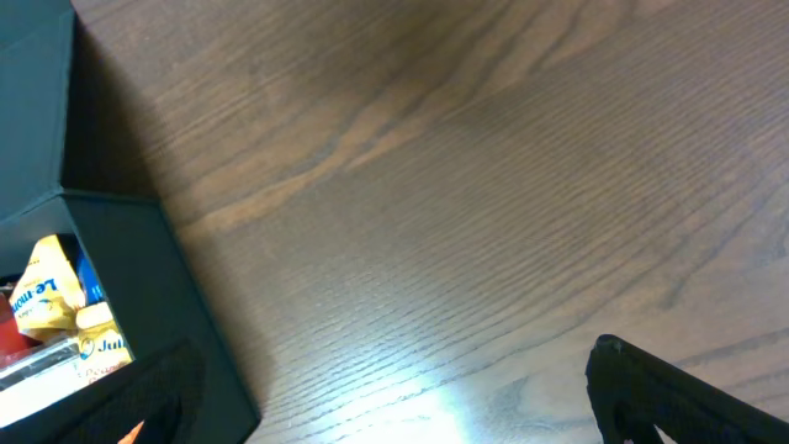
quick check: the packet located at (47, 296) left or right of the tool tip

left

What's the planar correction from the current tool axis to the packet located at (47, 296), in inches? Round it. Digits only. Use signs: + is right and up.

[-9, -3]

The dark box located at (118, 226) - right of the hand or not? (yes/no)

no

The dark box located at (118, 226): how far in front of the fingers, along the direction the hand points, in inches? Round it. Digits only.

6

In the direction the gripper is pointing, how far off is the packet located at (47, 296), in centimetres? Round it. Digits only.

14

